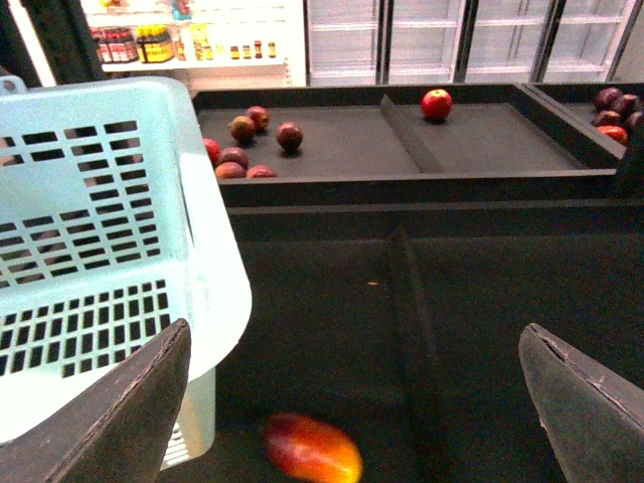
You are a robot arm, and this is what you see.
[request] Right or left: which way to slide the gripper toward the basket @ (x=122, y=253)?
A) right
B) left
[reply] B) left
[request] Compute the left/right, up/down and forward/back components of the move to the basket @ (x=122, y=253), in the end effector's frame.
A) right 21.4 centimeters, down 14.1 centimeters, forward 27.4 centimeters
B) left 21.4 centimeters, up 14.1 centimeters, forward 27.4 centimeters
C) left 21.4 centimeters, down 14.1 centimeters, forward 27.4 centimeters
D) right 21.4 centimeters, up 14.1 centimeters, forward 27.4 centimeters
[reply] C) left 21.4 centimeters, down 14.1 centimeters, forward 27.4 centimeters
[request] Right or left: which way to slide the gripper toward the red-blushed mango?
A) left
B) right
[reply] A) left
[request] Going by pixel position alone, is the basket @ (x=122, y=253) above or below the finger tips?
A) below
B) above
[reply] B) above
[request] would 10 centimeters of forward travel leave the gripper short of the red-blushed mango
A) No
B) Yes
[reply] B) Yes
